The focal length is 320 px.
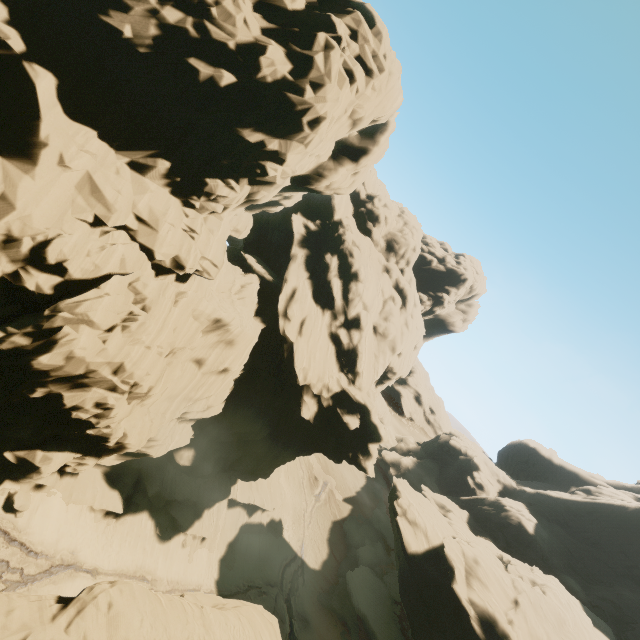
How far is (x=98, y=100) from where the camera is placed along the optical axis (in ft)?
51.2

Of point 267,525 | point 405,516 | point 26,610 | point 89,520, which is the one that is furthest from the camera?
point 267,525

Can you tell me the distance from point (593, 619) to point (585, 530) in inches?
725

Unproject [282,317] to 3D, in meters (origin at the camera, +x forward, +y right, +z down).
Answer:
(32.97, -3.86, -0.26)

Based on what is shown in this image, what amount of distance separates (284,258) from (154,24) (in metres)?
25.6

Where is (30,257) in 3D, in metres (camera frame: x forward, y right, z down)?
(13.79, -12.47, -2.69)

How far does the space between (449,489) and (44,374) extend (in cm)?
7627

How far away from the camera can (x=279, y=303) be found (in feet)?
110

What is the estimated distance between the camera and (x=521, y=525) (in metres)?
52.8

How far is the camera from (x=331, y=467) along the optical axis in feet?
205

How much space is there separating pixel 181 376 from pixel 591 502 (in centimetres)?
7328

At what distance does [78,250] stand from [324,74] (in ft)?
51.3

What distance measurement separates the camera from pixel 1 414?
1819 cm

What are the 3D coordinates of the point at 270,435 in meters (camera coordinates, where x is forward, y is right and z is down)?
(34.25, -5.30, 12.36)

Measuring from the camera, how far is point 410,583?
36875mm

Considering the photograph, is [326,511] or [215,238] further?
[326,511]

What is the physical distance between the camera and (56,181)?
14.6 meters

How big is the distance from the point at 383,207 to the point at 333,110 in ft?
107

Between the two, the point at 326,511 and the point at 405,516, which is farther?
the point at 326,511

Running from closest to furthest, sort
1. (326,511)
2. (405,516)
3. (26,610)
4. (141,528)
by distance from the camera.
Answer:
(26,610) → (141,528) → (405,516) → (326,511)

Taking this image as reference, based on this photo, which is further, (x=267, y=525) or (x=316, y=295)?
(x=267, y=525)

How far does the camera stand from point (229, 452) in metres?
32.4

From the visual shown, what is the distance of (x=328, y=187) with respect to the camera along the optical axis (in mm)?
26953
